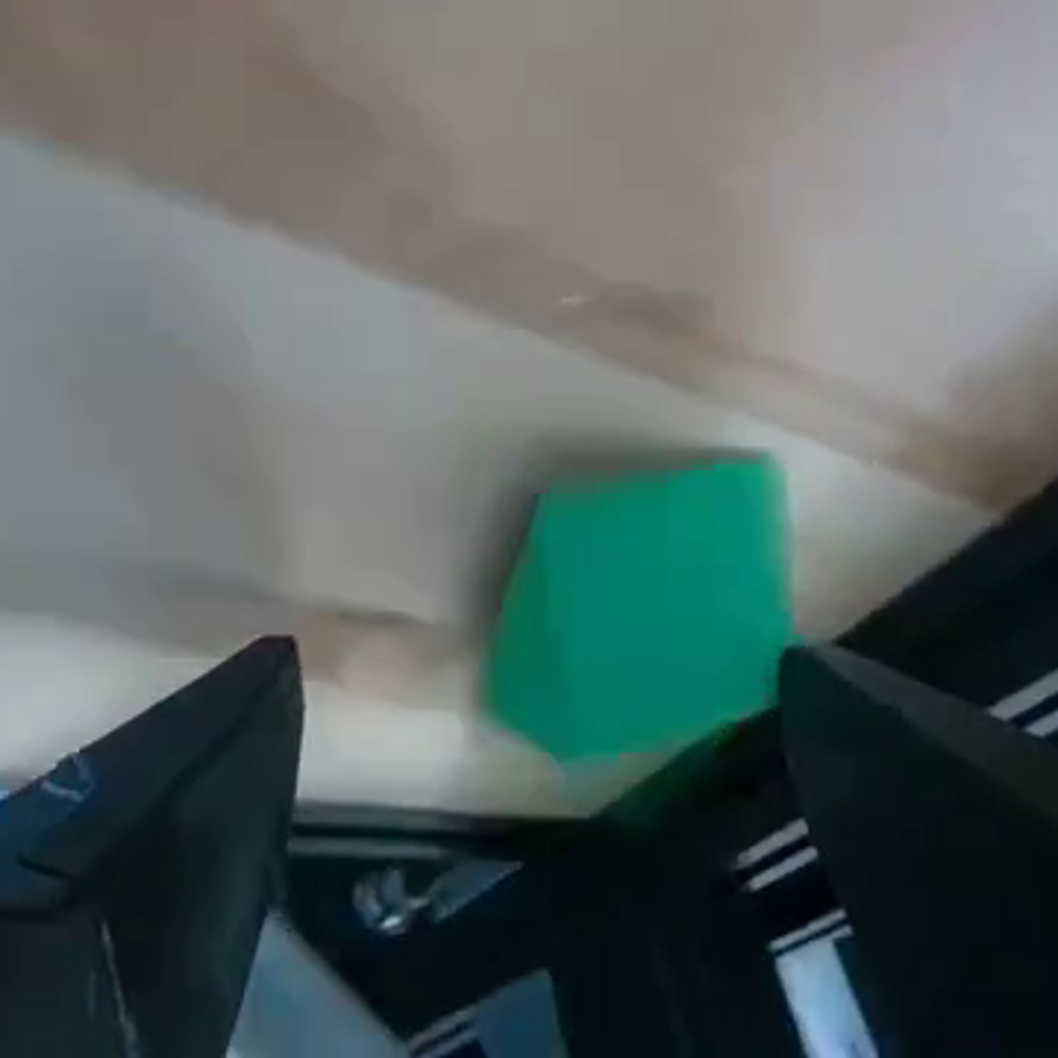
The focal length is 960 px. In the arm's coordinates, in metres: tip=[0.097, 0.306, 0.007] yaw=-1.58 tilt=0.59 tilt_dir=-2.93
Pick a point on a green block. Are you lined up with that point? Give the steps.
Green block: at (645, 618)
Spot straight below the gripper: (558, 635)
Offset right in the image ~ 0.011 m
Offset up in the image ~ 0.000 m
Image right, in the arm's axes = (cos(yaw), sin(yaw)) = (cos(-1.58), sin(-1.58)) = (-0.009, -1.000)
Image up, in the arm's axes = (-sin(yaw), cos(yaw)) = (1.000, -0.009)
Move = offset right * image right + offset up * image up = 0.011 * (-0.009, -1.000) + 0.000 * (1.000, -0.009) = (0.000, -0.011) m
New position = tip + move = (0.097, 0.306) + (0.000, -0.011) = (0.097, 0.295) m
Distance to move = sqrt(0.000**2 + (-0.011)**2) = 0.011 m
Lined up (within 0.02 m)? 0.011 < 0.02, so yes
